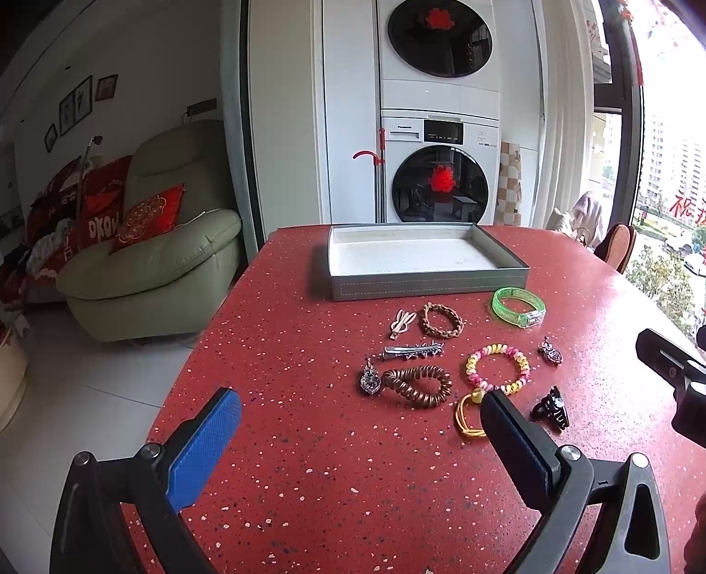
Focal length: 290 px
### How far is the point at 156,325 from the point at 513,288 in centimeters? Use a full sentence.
The vector from the point at 156,325 to the point at 513,288 has a length of 118.8 centimeters.

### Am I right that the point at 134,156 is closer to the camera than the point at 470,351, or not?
Nope

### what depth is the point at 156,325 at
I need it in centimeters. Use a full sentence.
Seen from the camera, the point at 156,325 lies at a depth of 95.2 centimeters.

